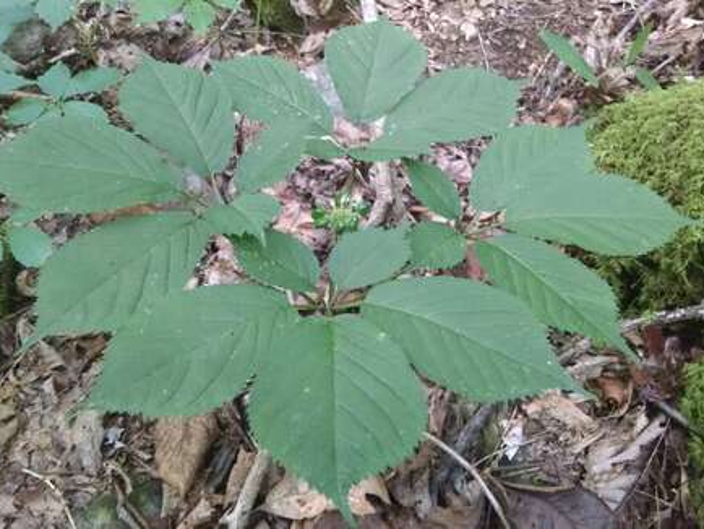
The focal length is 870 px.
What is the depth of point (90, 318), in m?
0.404
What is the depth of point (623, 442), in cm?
60.0
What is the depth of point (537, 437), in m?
0.611
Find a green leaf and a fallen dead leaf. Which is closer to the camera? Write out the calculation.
Green leaf: at (467, 336), depth ≈ 40.5 cm
Fallen dead leaf: at (182, 453), depth ≈ 62.8 cm
Comparison: 40.5 < 62.8
Answer: green leaf
